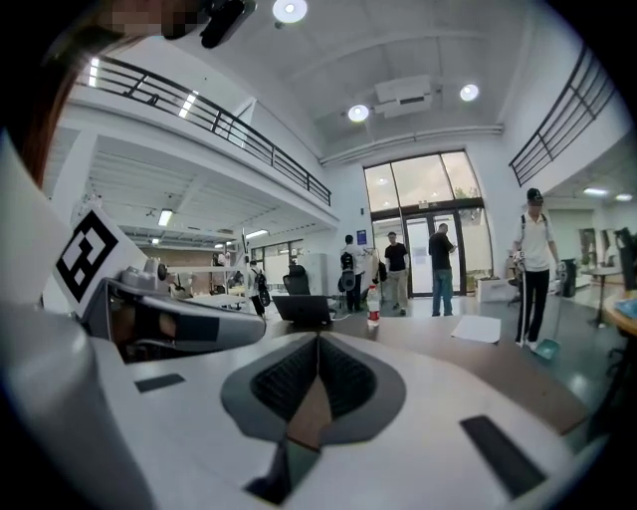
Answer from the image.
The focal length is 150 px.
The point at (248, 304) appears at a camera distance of 1.8 m.
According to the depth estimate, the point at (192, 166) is 1.3 m from the camera.
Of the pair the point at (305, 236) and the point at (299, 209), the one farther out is the point at (305, 236).
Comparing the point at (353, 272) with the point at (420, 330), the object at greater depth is the point at (353, 272).
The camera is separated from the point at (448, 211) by 3.3 m.
